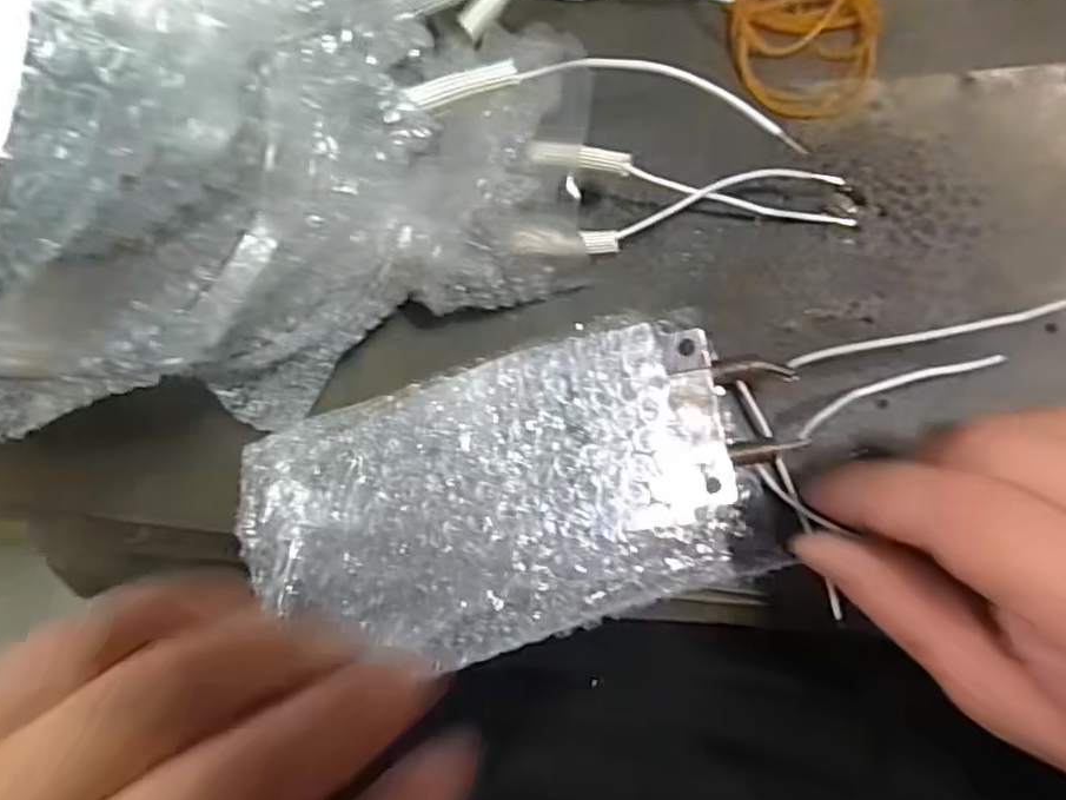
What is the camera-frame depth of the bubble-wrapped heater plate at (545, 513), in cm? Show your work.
Edges: (249, 578), (728, 428)
Actual size across the view ≈ 15.9 cm
Size in the image = √((728 - 249)² + (578 - 428)²) = 502 px
Focal length ≈ 700 px
Depth = focal length × actual size / size in the image = 700 × 15.9 / 502 = 22.2 cm
